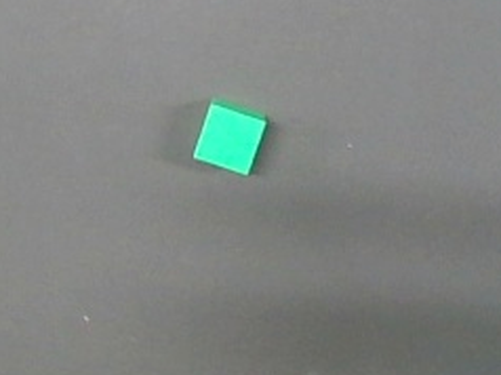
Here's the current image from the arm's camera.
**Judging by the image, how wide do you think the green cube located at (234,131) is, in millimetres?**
37 mm

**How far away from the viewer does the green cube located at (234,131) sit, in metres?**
0.516 m

